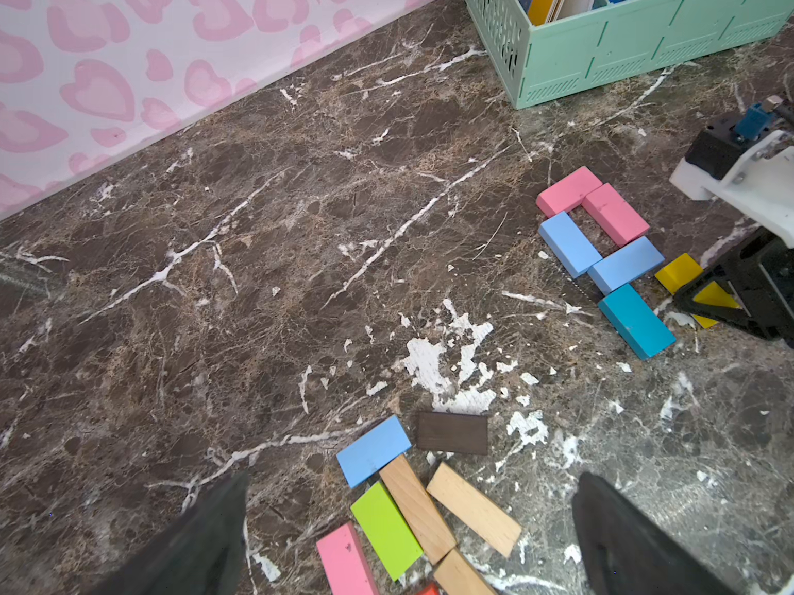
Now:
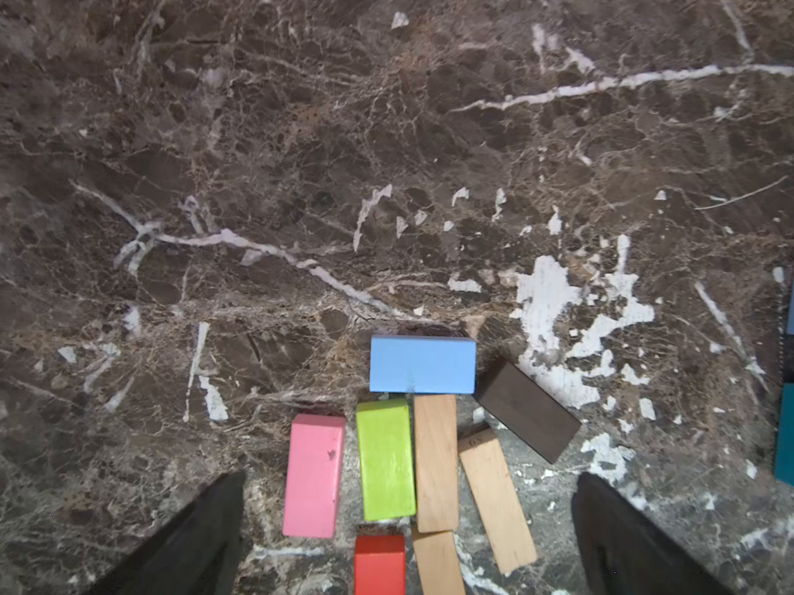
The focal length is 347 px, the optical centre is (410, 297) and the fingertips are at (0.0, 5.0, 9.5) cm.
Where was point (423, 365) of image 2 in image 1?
[372, 449]
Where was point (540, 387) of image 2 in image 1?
[455, 413]
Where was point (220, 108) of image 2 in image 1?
[208, 391]
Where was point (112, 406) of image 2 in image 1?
out of view
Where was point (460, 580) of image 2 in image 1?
[487, 586]
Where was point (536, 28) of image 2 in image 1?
[340, 246]
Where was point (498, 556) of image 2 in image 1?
[499, 548]
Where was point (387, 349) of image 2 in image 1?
[346, 455]
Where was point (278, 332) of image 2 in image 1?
[287, 492]
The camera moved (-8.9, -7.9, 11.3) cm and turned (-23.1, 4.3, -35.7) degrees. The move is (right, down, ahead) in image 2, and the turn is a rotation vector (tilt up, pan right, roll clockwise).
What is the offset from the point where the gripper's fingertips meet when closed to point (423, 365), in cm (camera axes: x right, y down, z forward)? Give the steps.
Match in image 1: (372, 449)
Lens distortion: small
Corrected for the turn = (372, 449) rotated by (23.1, -4.3, 35.7) degrees = (314, 255)
Disparity in y = 255 − 365 = -110 px
Pixels from centre = 255 − 297 = -42 px
Depth = (focal length × move down − pixels from centre × move ahead) ÷ disparity = (347 × (-7.9) − (-42) × 11.3) ÷ (-110) = (-2741.3 − (-474.6)) ÷ (-110) = -2266.7 ÷ (-110) = 20.6 cm
Right of the camera ≈ 0.8 cm
Down from the camera ≈ 3.8 cm
Offset = (right, down, depth) − fingertips = (0.8, 3.8, 20.6) − (0.0, 5.0, 9.5) = (0.8, -1.2, 11.1) cm
Would the fingertips close on that exact spot? no
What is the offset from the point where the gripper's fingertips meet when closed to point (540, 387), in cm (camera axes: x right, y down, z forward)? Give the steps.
Match in image 1: (455, 413)
Lens distortion: small
Corrected for the turn = (455, 413) rotated by (23.1, -4.3, 35.7) degrees = (398, 274)
Disparity in x = 398 − 540 = -142 px
Pixels from centre = 398 − 410 = -12 px
Depth = (focal length × move right − pixels from centre × move ahead) ÷ disparity = (347 × (-8.9) − (-12) × 11.3) ÷ (-142) = (-3088.3 − (-135.6)) ÷ (-142) = -2952.7 ÷ (-142) = 20.8 cm
Right of the camera ≈ 7.8 cm
Down from the camera ≈ 5.1 cm
Offset = (right, down, depth) − fingertips = (7.8, 5.1, 20.8) − (0.0, 5.0, 9.5) = (7.8, 0.1, 11.3) cm
Would the fingertips close on that exact spot? no
